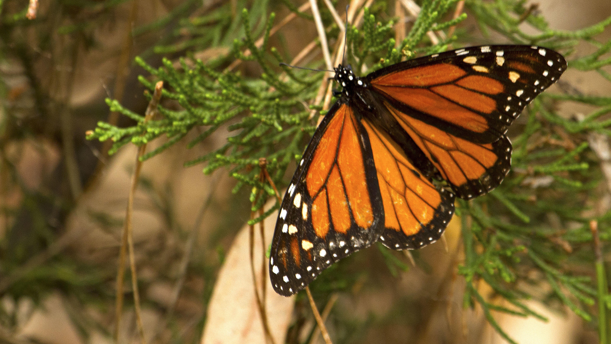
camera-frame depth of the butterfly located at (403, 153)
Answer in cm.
17.1 centimetres
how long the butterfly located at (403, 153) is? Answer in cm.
8.5 centimetres
